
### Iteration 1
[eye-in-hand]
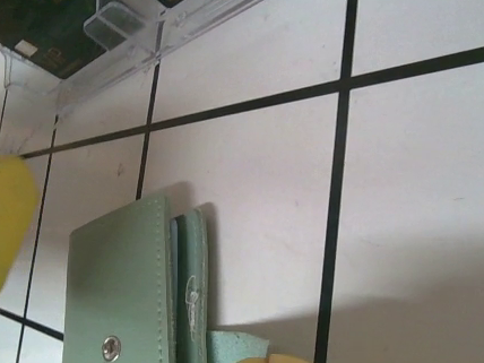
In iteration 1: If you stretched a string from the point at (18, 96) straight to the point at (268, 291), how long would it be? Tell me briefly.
The straight-line distance between the point at (18, 96) and the point at (268, 291) is 27.4 cm.

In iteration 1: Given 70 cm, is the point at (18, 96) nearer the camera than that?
yes


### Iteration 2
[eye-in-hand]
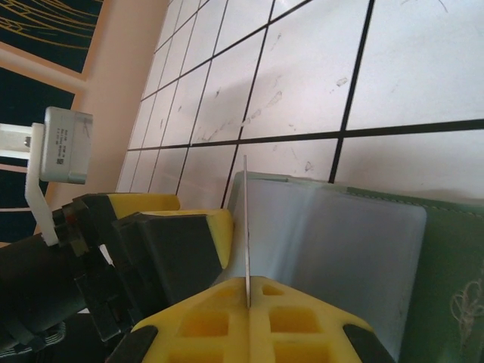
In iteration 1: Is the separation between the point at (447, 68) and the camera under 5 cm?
no

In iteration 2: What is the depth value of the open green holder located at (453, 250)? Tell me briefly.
The range from the camera to the open green holder located at (453, 250) is 9.7 cm.

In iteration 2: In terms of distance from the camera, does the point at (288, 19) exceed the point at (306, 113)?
yes

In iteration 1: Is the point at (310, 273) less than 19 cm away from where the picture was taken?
yes

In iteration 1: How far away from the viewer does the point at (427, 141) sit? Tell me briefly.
From where the picture was taken, the point at (427, 141) is about 11.1 cm away.

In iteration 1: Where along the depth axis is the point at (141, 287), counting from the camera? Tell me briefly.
The camera sees the point at (141, 287) at a depth of 15.9 cm.

